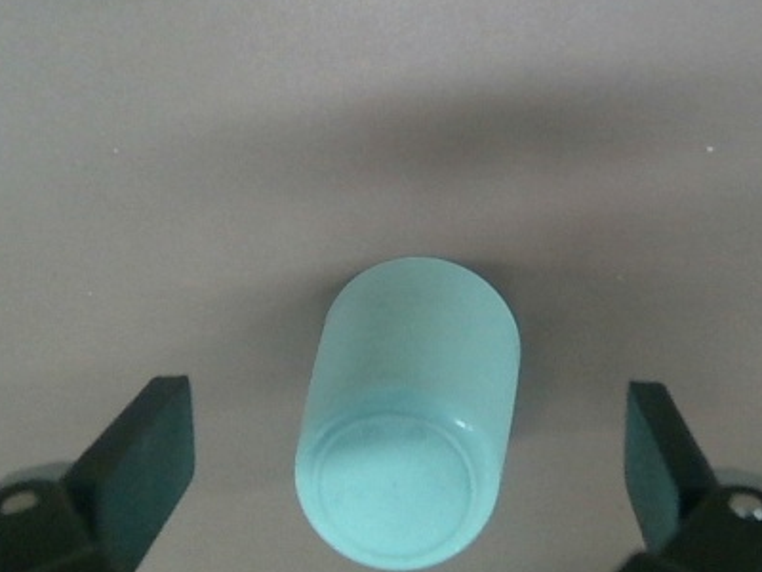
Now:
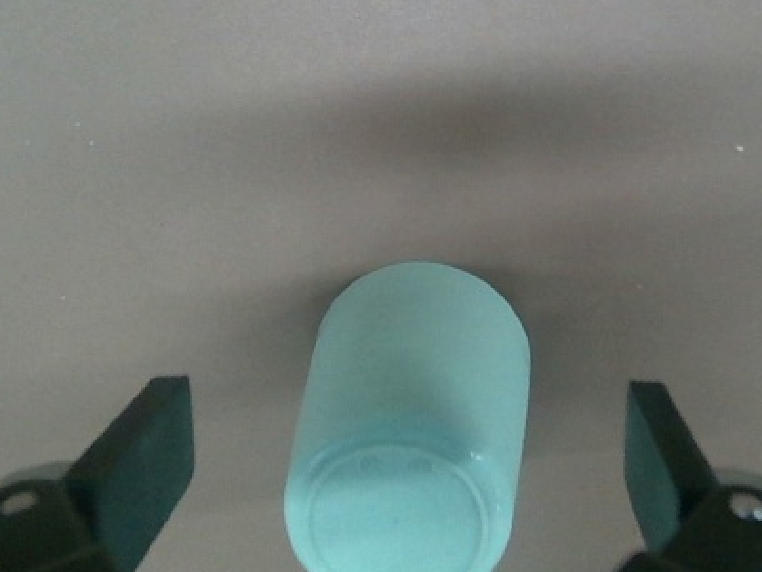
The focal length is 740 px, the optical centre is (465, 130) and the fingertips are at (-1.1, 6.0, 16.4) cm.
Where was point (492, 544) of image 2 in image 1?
[481, 505]
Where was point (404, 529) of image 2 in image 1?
[402, 489]
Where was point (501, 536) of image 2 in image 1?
[490, 498]
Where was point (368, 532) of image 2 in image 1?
[370, 493]
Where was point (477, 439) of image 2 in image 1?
[468, 413]
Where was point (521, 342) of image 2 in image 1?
[510, 329]
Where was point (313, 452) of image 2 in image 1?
[320, 424]
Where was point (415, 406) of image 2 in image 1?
[412, 383]
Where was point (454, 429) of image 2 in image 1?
[447, 403]
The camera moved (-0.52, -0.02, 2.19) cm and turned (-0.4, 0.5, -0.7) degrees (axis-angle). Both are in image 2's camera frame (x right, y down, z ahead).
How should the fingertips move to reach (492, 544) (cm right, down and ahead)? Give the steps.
Same point in image 1: (481, 505)
Lens distortion: small
With the camera's turn undone = (481, 505) rotated by (0.4, -0.5, 0.7) degrees = (470, 499)
Disparity in y = 499 − 544 = -45 px
Pixels from centre = 499 − 130 = 369 px
Depth = (focal length × move down − pixels from centre × move ahead) ÷ disparity = (740 × (-0.02) − 369 × 2.19) ÷ (-45) = (-14.8 − 808.11) ÷ (-45) = -822.91 ÷ (-45) = 18.3 cm
Right of the camera = (x − centre x) × depth ÷ focal length = (492 − 465) × 18.3 ÷ 740 = 0.7 cm
Down from the camera = (y − centre y) × depth ÷ focal length = (544 − 130) × 18.3 ÷ 740 = 10.2 cm
Offset = (right, down, depth) − fingertips = (0.7, 10.2, 18.3) − (-1.1, 6.0, 16.4) = (1.8, 4.2, 1.9) cm
Between the fingers? no
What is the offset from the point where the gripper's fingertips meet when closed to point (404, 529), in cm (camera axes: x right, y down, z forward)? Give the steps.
Same point in image 1: (402, 489)
Lens distortion: small
With the camera's turn undone = (402, 489) rotated by (0.4, -0.5, 0.7) degrees = (391, 482)
Disparity in y = 482 − 529 = -47 px
Pixels from centre = 482 − 130 = 352 px
Depth = (focal length × move down − pixels from centre × move ahead) ÷ disparity = (740 × (-0.02) − 352 × 2.19) ÷ (-47) = (-14.8 − 770.88) ÷ (-47) = -785.68 ÷ (-47) = 16.7 cm
Right of the camera = (x − centre x) × depth ÷ focal length = (404 − 465) × 16.7 ÷ 740 = -1.4 cm
Down from the camera = (y − centre y) × depth ÷ focal length = (529 − 130) × 16.7 ÷ 740 = 9.0 cm
Offset = (right, down, depth) − fingertips = (-1.4, 9.0, 16.7) − (-1.1, 6.0, 16.4) = (-0.3, 3.0, 0.3) cm
Between the fingers? no
